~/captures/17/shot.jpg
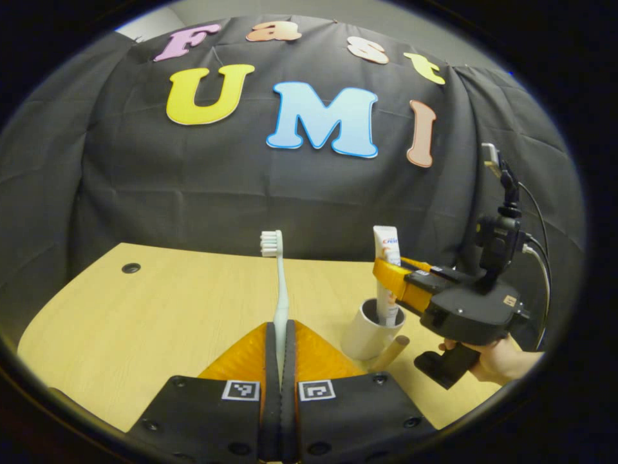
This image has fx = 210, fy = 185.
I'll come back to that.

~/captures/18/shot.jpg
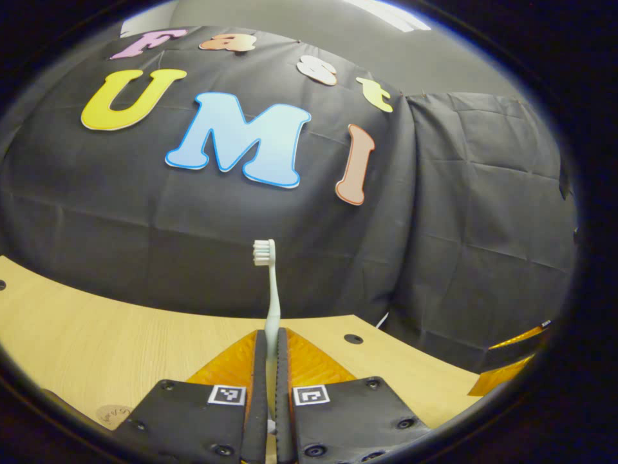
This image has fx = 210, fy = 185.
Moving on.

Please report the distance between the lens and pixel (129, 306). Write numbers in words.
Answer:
thirty-three centimetres
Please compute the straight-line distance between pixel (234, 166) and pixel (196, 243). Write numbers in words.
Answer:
twenty-eight centimetres
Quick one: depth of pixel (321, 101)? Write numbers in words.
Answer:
sixty-seven centimetres
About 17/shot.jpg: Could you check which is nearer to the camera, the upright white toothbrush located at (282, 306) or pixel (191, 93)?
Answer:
the upright white toothbrush located at (282, 306)
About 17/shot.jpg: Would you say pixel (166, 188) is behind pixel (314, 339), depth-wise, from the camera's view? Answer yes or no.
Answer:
yes
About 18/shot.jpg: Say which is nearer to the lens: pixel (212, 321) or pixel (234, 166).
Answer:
pixel (212, 321)
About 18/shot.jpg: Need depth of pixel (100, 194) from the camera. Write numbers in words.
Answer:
thirty-five centimetres
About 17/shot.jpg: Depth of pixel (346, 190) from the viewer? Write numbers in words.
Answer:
seventy-six centimetres
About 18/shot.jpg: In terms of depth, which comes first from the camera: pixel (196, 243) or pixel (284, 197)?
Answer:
pixel (196, 243)
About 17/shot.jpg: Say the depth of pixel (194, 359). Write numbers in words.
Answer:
twenty-three centimetres
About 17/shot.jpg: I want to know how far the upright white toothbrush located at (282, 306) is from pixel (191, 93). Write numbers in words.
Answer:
ninety-one centimetres
